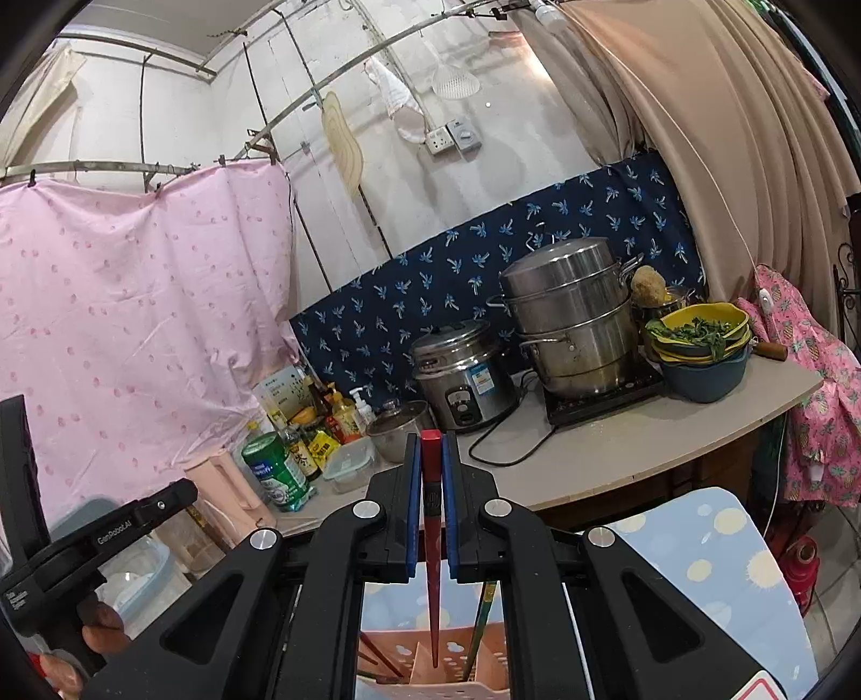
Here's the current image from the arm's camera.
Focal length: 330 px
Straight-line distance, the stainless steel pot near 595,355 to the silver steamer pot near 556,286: 16.4 cm.
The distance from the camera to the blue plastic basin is 47.3 cm.
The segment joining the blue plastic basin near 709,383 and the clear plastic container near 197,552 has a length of 117.2 cm.
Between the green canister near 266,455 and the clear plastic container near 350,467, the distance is 22.6 cm.
